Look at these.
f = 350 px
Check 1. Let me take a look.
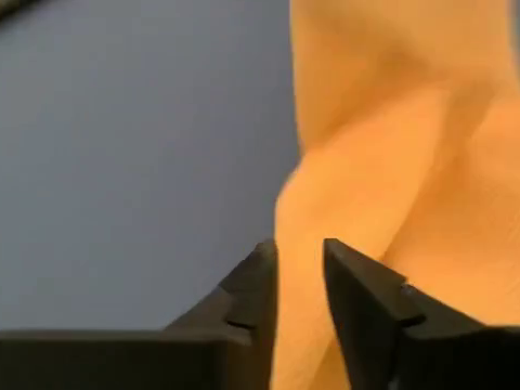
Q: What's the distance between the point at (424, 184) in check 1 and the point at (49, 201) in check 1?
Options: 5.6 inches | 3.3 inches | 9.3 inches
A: 9.3 inches
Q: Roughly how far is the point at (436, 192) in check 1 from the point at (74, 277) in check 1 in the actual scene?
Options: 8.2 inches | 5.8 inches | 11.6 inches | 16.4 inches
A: 8.2 inches
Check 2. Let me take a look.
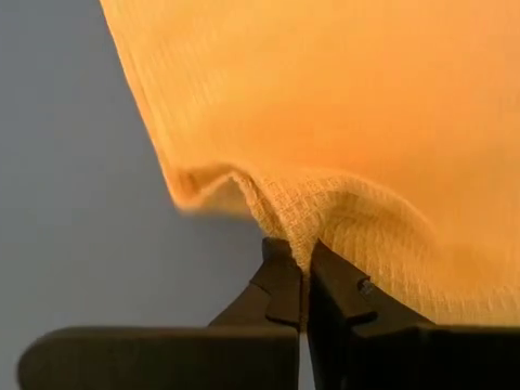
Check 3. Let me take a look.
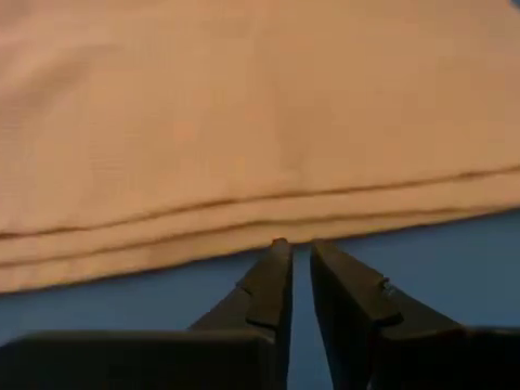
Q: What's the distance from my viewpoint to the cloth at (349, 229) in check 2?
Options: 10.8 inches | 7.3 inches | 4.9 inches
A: 4.9 inches
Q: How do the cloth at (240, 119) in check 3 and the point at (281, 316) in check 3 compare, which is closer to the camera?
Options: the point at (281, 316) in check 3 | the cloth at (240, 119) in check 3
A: the point at (281, 316) in check 3
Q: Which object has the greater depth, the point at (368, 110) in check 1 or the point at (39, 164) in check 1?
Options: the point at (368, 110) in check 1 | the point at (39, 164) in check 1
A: the point at (39, 164) in check 1
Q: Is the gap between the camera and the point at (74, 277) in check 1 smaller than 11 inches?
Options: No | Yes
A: Yes
